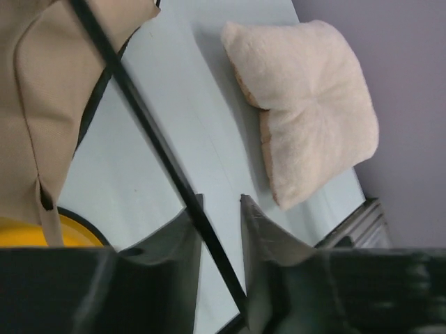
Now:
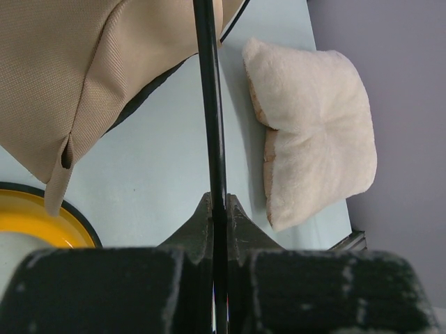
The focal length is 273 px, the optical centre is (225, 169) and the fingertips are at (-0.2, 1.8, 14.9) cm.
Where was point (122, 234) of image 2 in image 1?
[131, 233]
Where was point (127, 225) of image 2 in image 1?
[136, 223]
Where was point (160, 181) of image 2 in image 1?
[159, 179]
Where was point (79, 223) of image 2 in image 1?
[84, 228]
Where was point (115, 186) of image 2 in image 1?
[112, 190]
